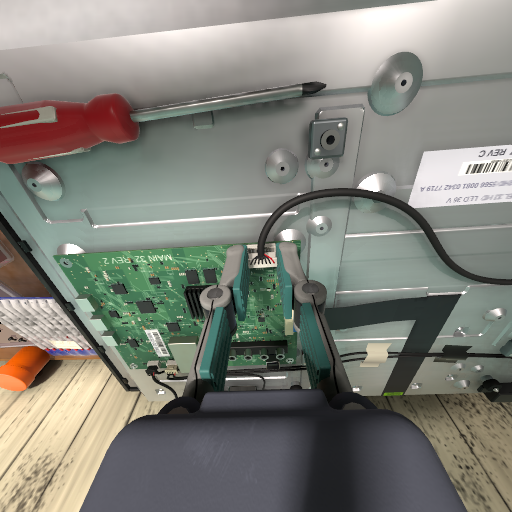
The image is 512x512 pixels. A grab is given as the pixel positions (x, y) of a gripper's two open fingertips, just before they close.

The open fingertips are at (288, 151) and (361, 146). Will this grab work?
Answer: Yes

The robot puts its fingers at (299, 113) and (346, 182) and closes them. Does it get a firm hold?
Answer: No

